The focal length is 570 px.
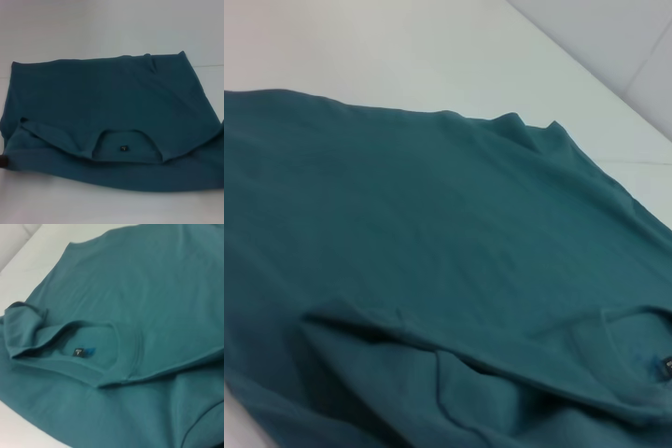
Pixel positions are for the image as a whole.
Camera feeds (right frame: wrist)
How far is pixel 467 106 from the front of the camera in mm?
649

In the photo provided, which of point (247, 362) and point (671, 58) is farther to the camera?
point (671, 58)

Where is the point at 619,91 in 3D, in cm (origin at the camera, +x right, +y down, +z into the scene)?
(30.6, -23.7, 101.7)

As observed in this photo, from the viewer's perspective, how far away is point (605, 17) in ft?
3.371

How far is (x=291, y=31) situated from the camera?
1.928 ft

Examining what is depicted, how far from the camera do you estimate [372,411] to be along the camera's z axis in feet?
0.889

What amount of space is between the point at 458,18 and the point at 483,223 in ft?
1.851

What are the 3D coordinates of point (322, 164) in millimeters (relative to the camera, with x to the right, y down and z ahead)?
(-92, -44, 422)

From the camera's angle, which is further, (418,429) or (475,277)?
(475,277)

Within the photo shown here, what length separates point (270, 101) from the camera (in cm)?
45.9

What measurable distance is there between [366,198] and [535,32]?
0.796 m

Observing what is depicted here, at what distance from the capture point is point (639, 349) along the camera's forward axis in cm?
41.6

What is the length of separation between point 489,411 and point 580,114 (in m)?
0.608

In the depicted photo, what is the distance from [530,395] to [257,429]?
0.510 ft

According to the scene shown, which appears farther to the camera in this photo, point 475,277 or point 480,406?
point 475,277

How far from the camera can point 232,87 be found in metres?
0.454

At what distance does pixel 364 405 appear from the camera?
0.891ft
